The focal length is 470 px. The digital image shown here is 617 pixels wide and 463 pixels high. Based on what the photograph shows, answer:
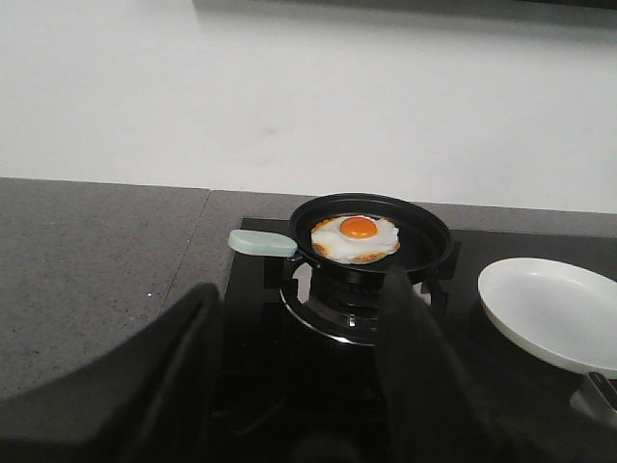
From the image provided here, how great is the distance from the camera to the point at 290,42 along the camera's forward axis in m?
0.672

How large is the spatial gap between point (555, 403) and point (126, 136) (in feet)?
2.435

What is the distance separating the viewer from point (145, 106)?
707 millimetres

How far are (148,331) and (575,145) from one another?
0.811m

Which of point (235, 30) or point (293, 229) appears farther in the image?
point (235, 30)

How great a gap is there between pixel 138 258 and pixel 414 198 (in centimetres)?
44.7

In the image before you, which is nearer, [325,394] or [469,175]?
[325,394]

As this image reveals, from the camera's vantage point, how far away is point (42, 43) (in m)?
0.661

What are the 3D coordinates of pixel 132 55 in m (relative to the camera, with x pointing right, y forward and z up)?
(-0.250, 0.673, 0.218)

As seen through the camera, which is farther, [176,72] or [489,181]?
[489,181]

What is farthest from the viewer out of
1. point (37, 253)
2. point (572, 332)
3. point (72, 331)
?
point (37, 253)

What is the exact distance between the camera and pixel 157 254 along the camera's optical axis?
0.582m

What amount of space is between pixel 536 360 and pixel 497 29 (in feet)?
1.499

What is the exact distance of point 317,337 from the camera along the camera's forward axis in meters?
0.455

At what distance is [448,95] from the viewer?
2.340 ft

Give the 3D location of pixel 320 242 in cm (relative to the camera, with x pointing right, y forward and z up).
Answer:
(1.2, 48.3, -3.3)

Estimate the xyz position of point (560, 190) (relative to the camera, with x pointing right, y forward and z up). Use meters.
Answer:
(0.416, 0.790, 0.033)

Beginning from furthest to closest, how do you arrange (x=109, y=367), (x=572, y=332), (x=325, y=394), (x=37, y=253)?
1. (x=37, y=253)
2. (x=572, y=332)
3. (x=325, y=394)
4. (x=109, y=367)

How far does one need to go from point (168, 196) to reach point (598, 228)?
67.1cm

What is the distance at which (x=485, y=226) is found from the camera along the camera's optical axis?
0.724 metres

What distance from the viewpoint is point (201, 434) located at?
3.71 inches

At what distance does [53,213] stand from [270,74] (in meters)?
0.360

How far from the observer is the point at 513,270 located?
1.874 feet
